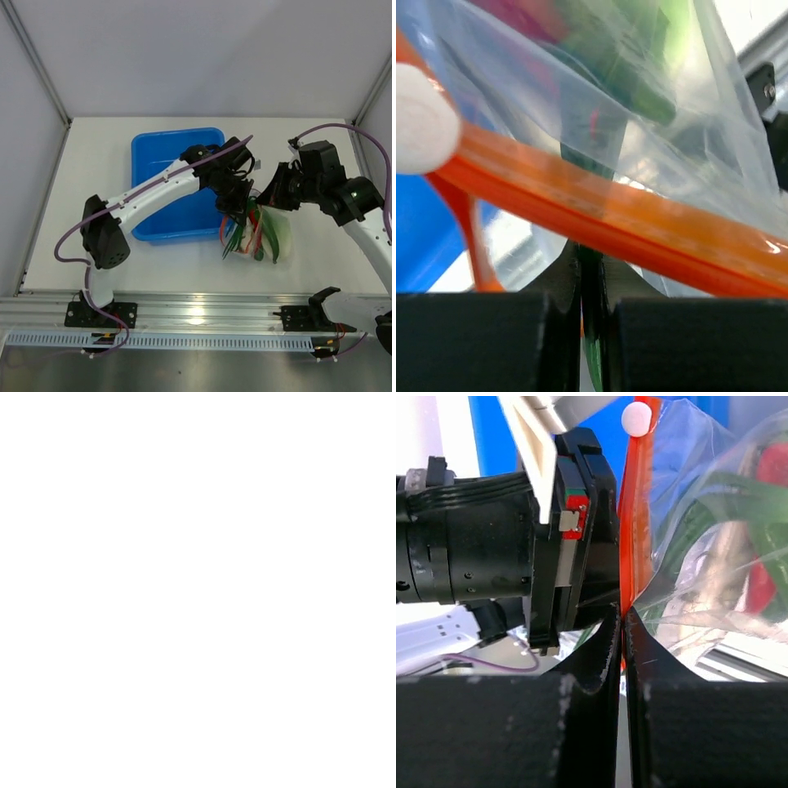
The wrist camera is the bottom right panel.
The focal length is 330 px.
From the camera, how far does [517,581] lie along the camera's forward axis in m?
0.17

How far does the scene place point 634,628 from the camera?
0.12 meters

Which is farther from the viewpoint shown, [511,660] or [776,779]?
[511,660]

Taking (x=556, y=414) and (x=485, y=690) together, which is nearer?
(x=485, y=690)

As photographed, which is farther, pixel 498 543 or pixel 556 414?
pixel 498 543

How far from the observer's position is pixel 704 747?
1.43 inches

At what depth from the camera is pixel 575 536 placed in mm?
149

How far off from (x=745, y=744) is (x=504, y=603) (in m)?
0.62

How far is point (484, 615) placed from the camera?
21.97 inches

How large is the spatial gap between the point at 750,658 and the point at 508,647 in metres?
0.55

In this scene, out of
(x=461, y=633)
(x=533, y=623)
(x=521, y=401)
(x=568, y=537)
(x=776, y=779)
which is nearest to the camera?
(x=776, y=779)

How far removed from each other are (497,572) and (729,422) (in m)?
0.31

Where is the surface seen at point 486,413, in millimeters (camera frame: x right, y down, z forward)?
(-130, -222, 415)

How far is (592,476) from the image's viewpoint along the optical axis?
144 mm

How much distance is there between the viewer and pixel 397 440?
0.70 meters

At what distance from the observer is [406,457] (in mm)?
720

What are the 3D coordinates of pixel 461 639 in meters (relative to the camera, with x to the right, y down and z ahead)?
(-0.193, 0.068, 0.514)

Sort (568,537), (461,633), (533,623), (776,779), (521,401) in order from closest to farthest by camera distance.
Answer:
(776,779) < (521,401) < (568,537) < (533,623) < (461,633)

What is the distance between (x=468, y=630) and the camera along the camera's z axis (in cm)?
52.5

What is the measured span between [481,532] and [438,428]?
0.74 m

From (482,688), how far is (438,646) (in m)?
0.48

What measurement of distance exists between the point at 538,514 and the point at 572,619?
0.07 m

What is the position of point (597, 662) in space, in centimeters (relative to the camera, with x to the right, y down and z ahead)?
(0.1, 1.9, 9.2)
